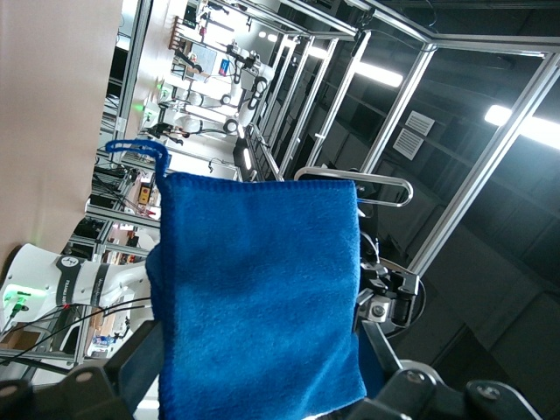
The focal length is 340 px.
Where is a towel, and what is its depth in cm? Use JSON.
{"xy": [263, 298], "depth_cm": 17.1}
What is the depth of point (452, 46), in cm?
123.1
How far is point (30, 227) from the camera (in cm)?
84.9
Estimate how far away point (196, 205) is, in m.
0.16
